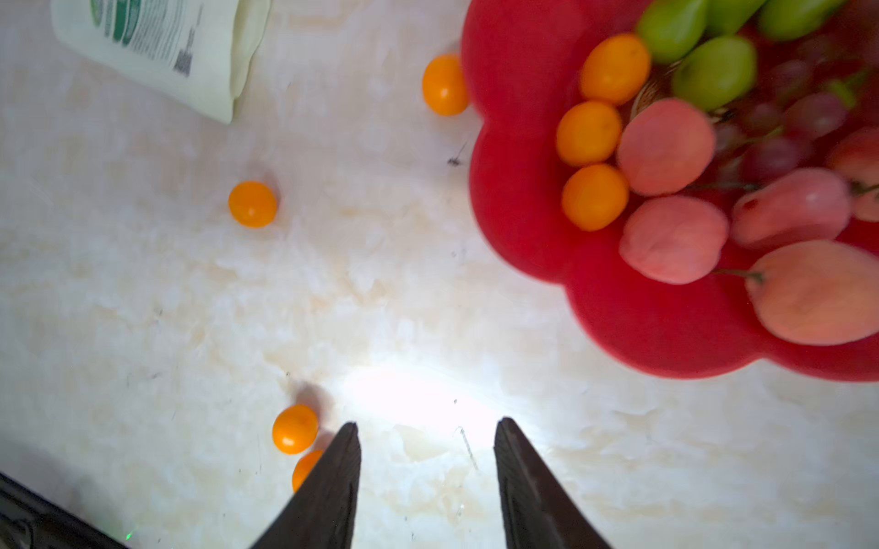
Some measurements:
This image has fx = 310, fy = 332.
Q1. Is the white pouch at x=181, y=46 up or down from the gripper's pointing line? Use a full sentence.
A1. In the end effector's frame, pointing straight at the white pouch at x=181, y=46 requires the gripper to move up.

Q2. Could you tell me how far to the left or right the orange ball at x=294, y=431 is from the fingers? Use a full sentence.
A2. In the left-right direction, the orange ball at x=294, y=431 is displaced from the claw by 9.6 cm to the left.

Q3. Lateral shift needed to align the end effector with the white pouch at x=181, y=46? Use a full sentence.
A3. The off-center distance of the white pouch at x=181, y=46 from the gripper centerline is 18.9 cm to the left.

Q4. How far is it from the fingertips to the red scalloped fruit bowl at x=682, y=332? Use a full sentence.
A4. The gap between the jaw tips and the red scalloped fruit bowl at x=682, y=332 is about 13.9 cm.

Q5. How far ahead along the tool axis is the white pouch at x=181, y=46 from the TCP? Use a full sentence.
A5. Measured along the approach axis, the fingertips are short of the white pouch at x=181, y=46 by 22.6 cm.

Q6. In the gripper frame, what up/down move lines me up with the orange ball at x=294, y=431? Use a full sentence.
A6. The TCP, moving up or down in the gripper's own frame to center on the orange ball at x=294, y=431, needs to go 11.9 cm down.

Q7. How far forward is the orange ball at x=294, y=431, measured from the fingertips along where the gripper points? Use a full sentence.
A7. Projected onto the approach axis, the distance from the fingertips to the orange ball at x=294, y=431 comes to 8.9 cm.

